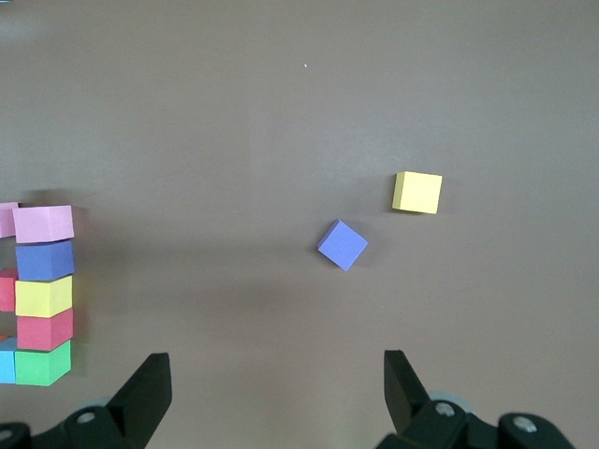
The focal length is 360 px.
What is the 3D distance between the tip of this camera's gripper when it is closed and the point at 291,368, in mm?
559

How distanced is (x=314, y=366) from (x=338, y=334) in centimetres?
7.7

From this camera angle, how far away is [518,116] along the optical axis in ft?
2.039

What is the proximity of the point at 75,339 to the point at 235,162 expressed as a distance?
46.3 cm

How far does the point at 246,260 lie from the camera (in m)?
0.665

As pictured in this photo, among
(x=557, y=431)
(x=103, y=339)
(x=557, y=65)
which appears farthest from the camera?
(x=103, y=339)

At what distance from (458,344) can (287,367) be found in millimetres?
320

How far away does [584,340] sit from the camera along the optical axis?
657 mm

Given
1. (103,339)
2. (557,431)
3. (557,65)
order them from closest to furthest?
(557,431), (557,65), (103,339)

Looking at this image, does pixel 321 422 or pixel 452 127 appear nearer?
pixel 452 127

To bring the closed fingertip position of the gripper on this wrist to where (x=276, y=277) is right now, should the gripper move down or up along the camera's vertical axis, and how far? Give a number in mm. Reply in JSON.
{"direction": "down", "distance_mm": 35}

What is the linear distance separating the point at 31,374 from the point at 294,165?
1.943ft

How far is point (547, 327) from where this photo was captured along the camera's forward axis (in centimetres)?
65.7

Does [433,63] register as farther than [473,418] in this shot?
Yes

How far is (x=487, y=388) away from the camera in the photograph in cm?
67.3

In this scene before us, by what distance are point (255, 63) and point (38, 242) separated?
48.6 centimetres

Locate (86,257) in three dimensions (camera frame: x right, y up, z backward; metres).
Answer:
(-0.404, -0.060, -0.676)

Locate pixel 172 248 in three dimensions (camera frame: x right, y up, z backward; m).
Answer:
(-0.238, -0.041, -0.667)

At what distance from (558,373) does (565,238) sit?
0.254 meters

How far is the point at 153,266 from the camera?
67.2cm

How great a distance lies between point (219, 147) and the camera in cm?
64.5

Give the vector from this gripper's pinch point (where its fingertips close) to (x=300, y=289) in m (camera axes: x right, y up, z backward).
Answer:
(0.009, -0.057, -0.503)

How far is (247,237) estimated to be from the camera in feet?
2.166

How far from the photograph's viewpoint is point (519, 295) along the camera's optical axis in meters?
0.653

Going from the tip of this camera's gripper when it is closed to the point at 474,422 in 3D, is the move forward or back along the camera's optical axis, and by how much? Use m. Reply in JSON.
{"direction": "back", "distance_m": 0.057}

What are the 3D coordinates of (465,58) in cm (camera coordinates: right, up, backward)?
(28.1, 28.7, -61.5)

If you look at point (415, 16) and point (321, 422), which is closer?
point (415, 16)
